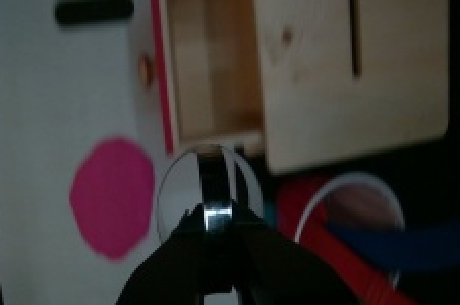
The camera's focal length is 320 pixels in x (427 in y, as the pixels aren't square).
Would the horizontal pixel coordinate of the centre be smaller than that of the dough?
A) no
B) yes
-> A) no
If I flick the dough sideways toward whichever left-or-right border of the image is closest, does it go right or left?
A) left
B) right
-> A) left
